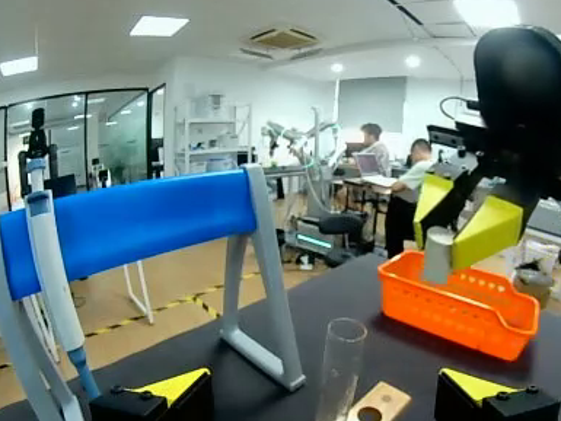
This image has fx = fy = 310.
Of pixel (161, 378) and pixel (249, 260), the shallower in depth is pixel (161, 378).
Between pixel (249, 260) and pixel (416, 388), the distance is 2.58 metres.
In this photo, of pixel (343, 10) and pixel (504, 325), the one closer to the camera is pixel (504, 325).
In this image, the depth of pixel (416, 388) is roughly 0.33 metres.
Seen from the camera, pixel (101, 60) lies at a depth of 3.84 metres.
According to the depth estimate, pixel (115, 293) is 2.19 metres from the camera.
